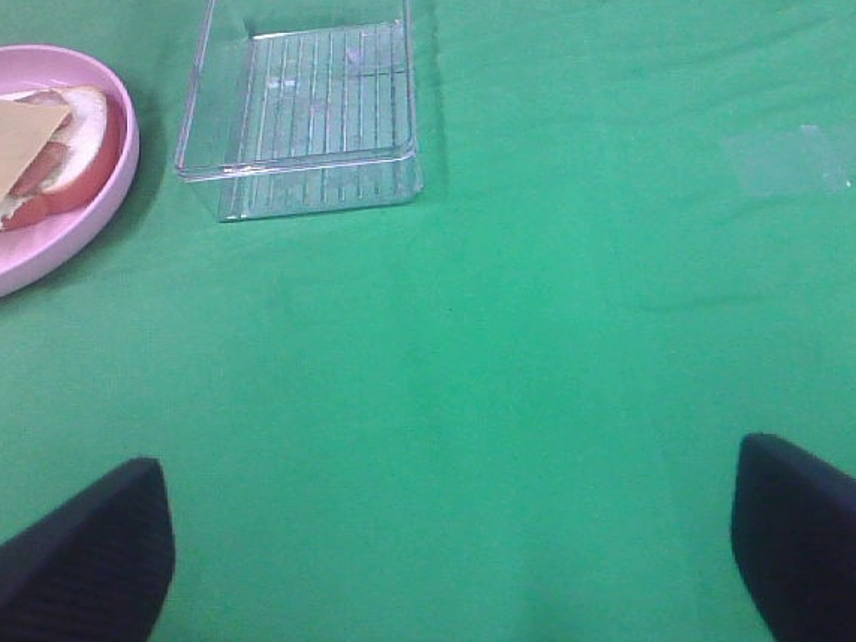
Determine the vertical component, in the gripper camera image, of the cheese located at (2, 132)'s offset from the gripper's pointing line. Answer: 7 mm up
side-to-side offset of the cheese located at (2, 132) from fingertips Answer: 253 mm to the left
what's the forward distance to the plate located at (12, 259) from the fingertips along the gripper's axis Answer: 312 mm
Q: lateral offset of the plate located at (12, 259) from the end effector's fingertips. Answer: 235 mm to the left
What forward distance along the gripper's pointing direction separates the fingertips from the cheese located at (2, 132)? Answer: 361 mm
